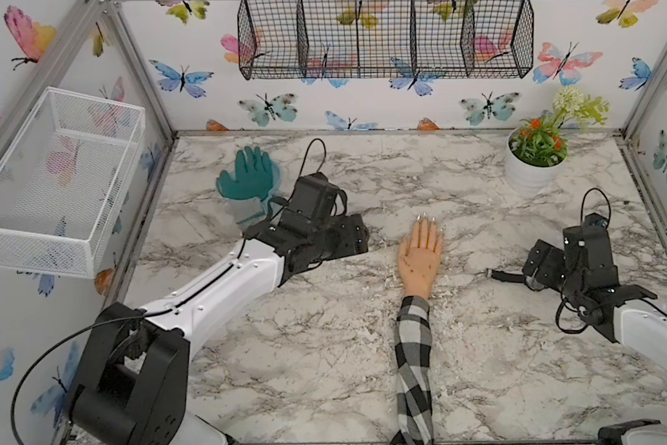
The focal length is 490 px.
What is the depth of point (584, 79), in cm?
115.3
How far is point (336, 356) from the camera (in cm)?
88.1
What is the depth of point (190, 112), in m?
1.220
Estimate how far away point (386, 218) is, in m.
1.073
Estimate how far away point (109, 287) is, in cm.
102.1
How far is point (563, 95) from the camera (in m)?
1.025
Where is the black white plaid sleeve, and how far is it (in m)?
(414, 441), 0.745 m
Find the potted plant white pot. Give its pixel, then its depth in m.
(537, 147), 0.998 m
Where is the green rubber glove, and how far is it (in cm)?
(256, 175), 113.9 cm
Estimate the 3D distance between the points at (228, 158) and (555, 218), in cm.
77.5
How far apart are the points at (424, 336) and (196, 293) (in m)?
0.466
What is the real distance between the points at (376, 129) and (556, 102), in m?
0.458
